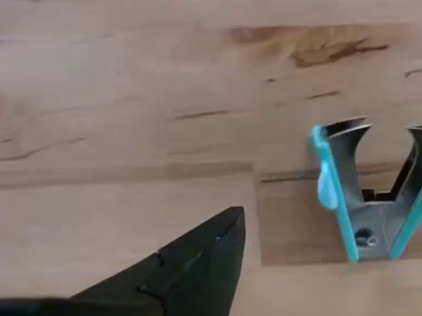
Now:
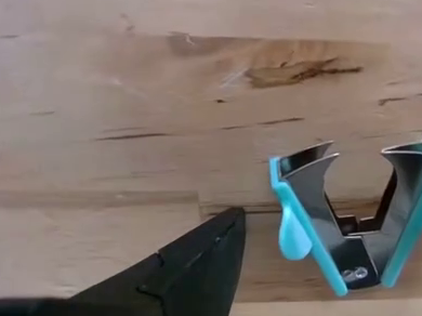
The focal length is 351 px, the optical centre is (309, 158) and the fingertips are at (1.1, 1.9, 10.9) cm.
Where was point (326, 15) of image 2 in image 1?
[357, 3]
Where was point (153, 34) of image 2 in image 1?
[216, 27]
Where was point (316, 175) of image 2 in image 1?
[348, 146]
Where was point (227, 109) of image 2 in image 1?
[277, 87]
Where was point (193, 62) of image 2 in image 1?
[248, 49]
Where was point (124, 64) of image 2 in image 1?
[192, 54]
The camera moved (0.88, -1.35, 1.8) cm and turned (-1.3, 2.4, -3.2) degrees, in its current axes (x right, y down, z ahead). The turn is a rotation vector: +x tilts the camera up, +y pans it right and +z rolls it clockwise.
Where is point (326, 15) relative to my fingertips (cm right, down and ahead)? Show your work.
In image 1: (357, 3)
Lens distortion: small
With the camera's turn undone = (357, 3) rotated by (1.3, -2.4, 3.2) degrees = (351, -3)
Disparity in x = 351 - 326 = 25 px
Pixels from centre = 351 - 309 = 42 px
Depth = (focal length * move right - pixels from centre * move ahead) / disparity = (351 * 0.88 - 42 * 1.8) / 25 = (308.88 - 75.6) / 25 = 233.28 / 25 = 9.3 cm
Right of the camera = (x - centre x) * depth / focal length = (326 - 309) * 9.3 / 351 = 0.5 cm
Down from the camera = (y - centre y) * depth / focal length = (15 - 158) * 9.3 / 351 = -3.8 cm
Offset = (right, down, depth) - fingertips = (0.5, -3.8, 9.3) - (1.1, 1.9, 10.9) = (-0.6, -5.7, -1.6) cm
Between the fingers? no
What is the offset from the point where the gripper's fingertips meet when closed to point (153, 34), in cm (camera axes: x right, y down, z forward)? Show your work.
In image 1: (216, 27)
Lens distortion: small
With the camera's turn undone = (216, 27) rotated by (1.3, -2.4, 3.2) degrees = (207, 11)
Disparity in x = 207 - 153 = 54 px
Pixels from centre = 207 - 309 = -102 px
Depth = (focal length * move right - pixels from centre * move ahead) / disparity = (351 * 0.88 - (-102) * 1.8) / 54 = (308.88 - (-183.6)) / 54 = 492.48 / 54 = 9.1 cm
Right of the camera = (x - centre x) * depth / focal length = (153 - 309) * 9.1 / 351 = -4.0 cm
Down from the camera = (y - centre y) * depth / focal length = (34 - 158) * 9.1 / 351 = -3.2 cm
Offset = (right, down, depth) - fingertips = (-4.0, -3.2, 9.1) - (1.1, 1.9, 10.9) = (-5.1, -5.1, -1.8) cm
Between the fingers? no
